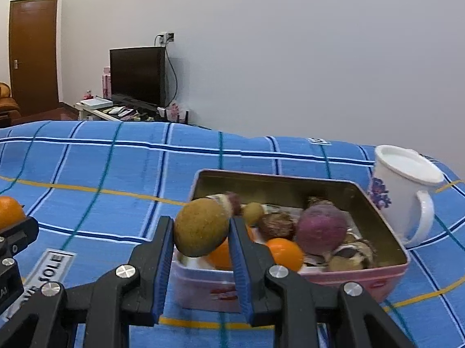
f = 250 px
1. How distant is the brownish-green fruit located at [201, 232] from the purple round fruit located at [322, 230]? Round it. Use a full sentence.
A straight line from the purple round fruit located at [322, 230] to the brownish-green fruit located at [201, 232] would be 15 centimetres long.
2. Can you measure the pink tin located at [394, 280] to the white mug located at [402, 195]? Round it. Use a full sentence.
Taking depth into account, the pink tin and the white mug are 10 centimetres apart.
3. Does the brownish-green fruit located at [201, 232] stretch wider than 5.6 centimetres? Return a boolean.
false
